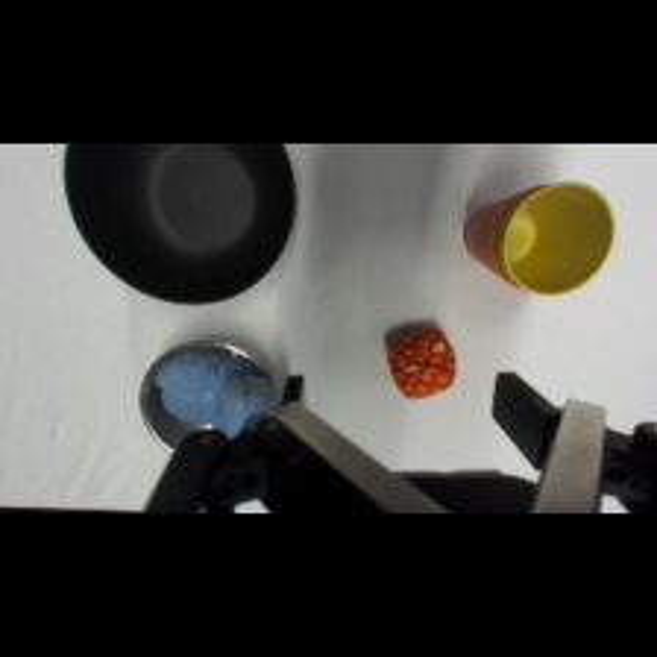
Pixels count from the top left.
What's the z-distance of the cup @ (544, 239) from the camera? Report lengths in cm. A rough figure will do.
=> About 31 cm.
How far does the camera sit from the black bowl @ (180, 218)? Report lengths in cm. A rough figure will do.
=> About 33 cm.
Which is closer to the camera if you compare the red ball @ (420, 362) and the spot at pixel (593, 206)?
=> The spot at pixel (593, 206).
